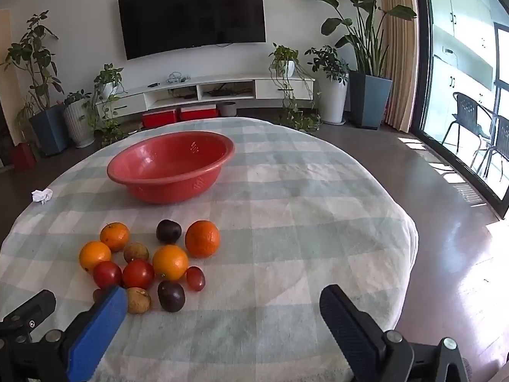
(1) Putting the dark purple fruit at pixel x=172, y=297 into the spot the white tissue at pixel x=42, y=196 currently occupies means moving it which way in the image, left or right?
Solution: left
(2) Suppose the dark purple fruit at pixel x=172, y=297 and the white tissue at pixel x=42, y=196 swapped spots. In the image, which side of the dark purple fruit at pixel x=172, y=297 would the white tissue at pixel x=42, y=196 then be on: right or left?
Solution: right
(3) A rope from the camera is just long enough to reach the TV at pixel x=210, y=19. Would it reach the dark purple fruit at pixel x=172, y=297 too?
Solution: yes
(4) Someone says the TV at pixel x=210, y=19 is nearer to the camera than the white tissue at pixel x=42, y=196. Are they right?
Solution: no
